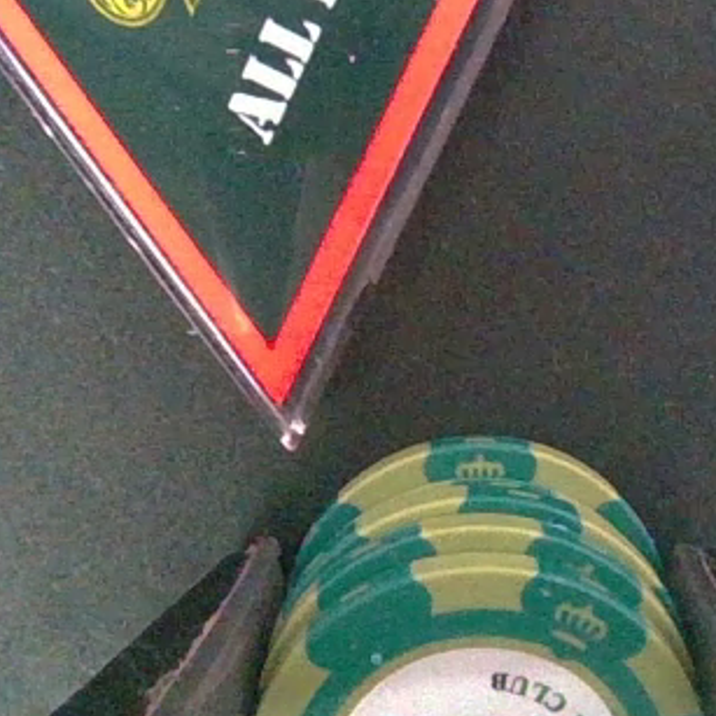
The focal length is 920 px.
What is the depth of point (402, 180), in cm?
7.9
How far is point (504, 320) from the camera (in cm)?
9.1
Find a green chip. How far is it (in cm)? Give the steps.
Position in the image: (476, 693)
Opposite edges: (264, 693), (693, 693)
Span in the image = 693 - 264 = 429 px
Real span ~ 3.6 cm
Distance from the camera = focal length * real span / span in the image = 920 * 3.6 / 429 = 7.7 cm
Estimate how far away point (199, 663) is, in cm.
6.7
